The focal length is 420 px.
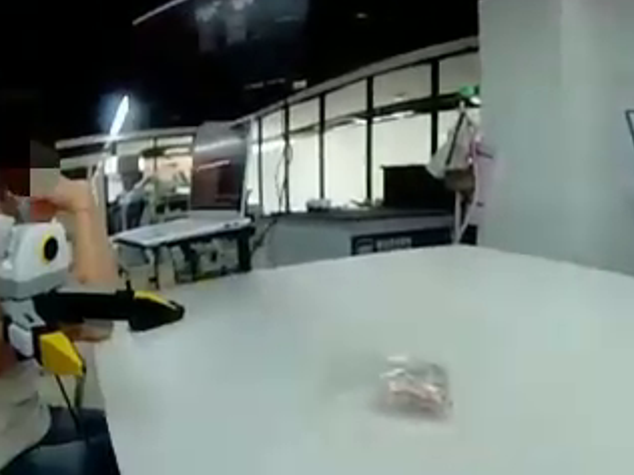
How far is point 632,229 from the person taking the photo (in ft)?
6.632

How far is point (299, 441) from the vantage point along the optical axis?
308 mm

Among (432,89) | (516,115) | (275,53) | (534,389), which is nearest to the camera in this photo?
(534,389)

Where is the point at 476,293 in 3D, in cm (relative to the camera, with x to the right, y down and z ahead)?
(29.7, 9.9, 74.5)

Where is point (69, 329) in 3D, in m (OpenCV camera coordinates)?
(-0.231, 0.069, 0.336)

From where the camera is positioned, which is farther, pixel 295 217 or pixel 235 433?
pixel 295 217

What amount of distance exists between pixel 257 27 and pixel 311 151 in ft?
15.472

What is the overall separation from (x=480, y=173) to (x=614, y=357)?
2.704 m

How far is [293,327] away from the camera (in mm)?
604

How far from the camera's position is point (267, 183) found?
6015 mm

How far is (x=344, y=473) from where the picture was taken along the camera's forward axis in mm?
262

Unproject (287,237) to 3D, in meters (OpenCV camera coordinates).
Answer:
(-0.220, -0.003, 3.220)

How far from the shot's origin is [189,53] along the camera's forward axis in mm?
1030

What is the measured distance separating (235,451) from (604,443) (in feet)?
0.996

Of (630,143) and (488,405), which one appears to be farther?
(630,143)

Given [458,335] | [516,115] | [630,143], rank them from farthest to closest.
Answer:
[516,115] → [630,143] → [458,335]

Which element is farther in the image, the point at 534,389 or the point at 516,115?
the point at 516,115

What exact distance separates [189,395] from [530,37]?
3.099m

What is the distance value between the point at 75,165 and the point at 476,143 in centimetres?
535.3

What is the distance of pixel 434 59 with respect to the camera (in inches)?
158.61

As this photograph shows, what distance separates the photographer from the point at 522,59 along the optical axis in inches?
101.87

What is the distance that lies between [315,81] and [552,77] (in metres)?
3.331

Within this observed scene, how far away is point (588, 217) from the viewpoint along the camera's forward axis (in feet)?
7.445
